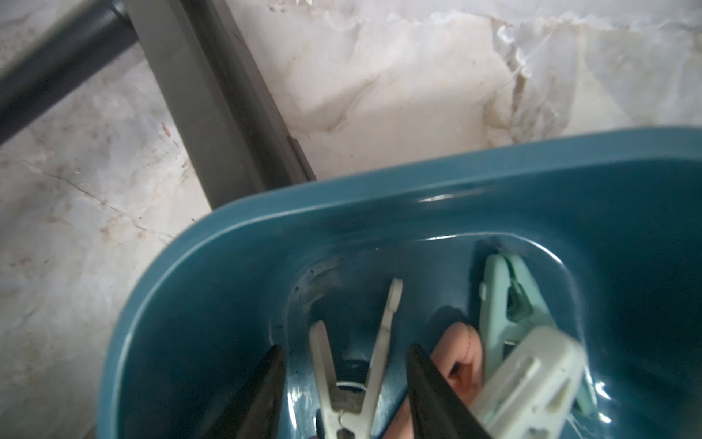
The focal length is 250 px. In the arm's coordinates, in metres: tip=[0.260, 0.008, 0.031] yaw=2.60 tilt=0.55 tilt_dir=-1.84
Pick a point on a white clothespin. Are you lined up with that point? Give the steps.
White clothespin: at (375, 369)
Spot straight below the gripper: (352, 342)
Error right in the picture ≈ 0.010 m
Error up in the picture ≈ -0.007 m
Picture right, in the arm's axes = (cos(yaw), sin(yaw)) = (cos(2.60), sin(2.60)) = (-0.857, 0.516)
Picture up, in the arm's axes = (-sin(yaw), cos(yaw)) = (-0.516, -0.857)
Move = error right · picture right + error up · picture up = 0.010 · (-0.857, 0.516) + (-0.007) · (-0.516, -0.857) = (-0.005, 0.011) m
Goal = tip + move = (0.260, 0.008) + (-0.005, 0.011) = (0.255, 0.019) m
Distance to move = √((-0.005)² + 0.011²) = 0.012 m
Lined up (within 0.02 m)? 0.012 < 0.02, so yes
